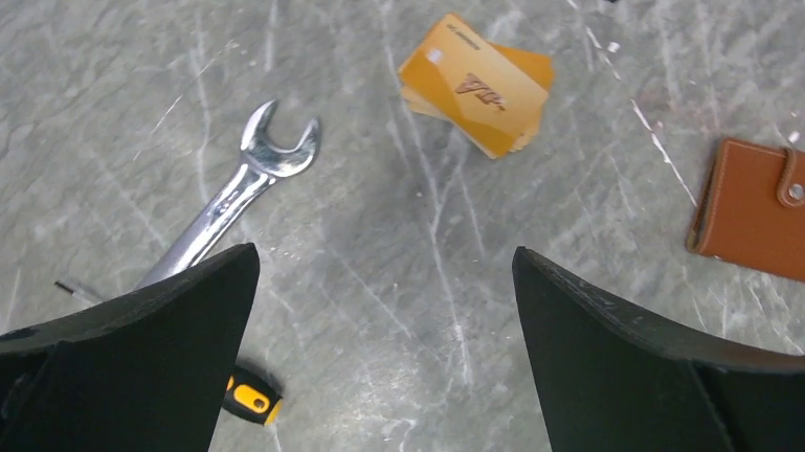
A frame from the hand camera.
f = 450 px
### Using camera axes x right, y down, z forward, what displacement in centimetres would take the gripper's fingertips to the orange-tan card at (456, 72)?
(4.2, -10.2, 14.3)

